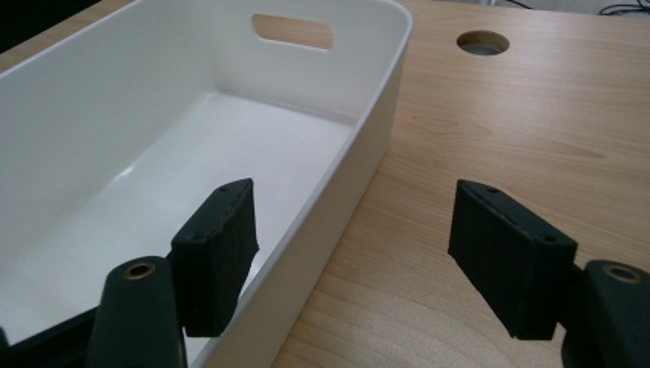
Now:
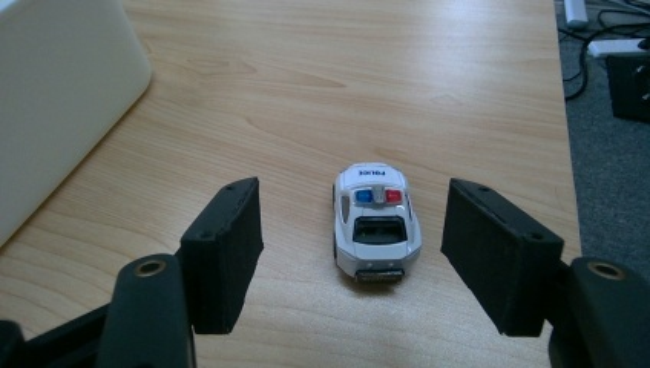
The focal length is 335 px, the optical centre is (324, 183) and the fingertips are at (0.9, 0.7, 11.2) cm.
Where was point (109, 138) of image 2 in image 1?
[366, 198]
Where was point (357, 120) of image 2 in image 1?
[639, 198]
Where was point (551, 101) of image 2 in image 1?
out of view
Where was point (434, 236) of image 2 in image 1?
out of view
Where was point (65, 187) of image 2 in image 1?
[340, 250]
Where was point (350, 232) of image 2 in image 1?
out of view
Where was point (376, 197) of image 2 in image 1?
out of view
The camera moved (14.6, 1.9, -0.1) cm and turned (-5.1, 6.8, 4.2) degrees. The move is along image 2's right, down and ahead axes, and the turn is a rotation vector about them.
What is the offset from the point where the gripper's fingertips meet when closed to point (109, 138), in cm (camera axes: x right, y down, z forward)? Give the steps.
In image 1: (366, 198)
Lens distortion: small
With the camera's turn undone = (366, 198) rotated by (5.1, -6.8, -4.2) degrees = (326, 167)
Parallax in x = 326 − 109 = 217 px
Pixels from centre = 326 − 324 = 2 px
Depth = (focal length × move right − pixels from centre × move ahead) / parallax = (335 × 14.6 − 2 × (-0.1)) / 217 = (4891 − (-0.2)) / 217 = 4891.2 / 217 = 22.5 cm
Right of the camera ≈ -14.6 cm
Down from the camera ≈ -3.0 cm
Offset = (right, down, depth) − fingertips = (-14.6, -3.0, 22.5) − (0.9, 0.7, 11.2) = (-15.5, -3.7, 11.3) cm
Would the fingertips close on that exact spot? no
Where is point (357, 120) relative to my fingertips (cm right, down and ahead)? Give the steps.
In image 1: (639, 198)
Lens distortion: small
With the camera's turn undone = (639, 198) rotated by (5.1, -6.8, -4.2) degrees = (571, 149)
Parallax in x = 571 − 357 = 214 px
Pixels from centre = 571 − 324 = 247 px
Depth = (focal length × move right − pixels from centre × move ahead) / parallax = (335 × 14.6 − 247 × (-0.1)) / 214 = (4891 − (-24.7)) / 214 = 4915.7 / 214 = 23.0 cm
Right of the camera = (x − centre x) × depth / focal length = (357 − 324) × 23.0 / 335 = 2.3 cm
Down from the camera = (y − centre y) × depth / focal length = (120 − 183) × 23.0 / 335 = -4.3 cm
Offset = (right, down, depth) − fingertips = (2.3, -4.3, 23.0) − (0.9, 0.7, 11.2) = (1.4, -5.0, 11.8) cm
Would the fingertips close on that exact spot? no
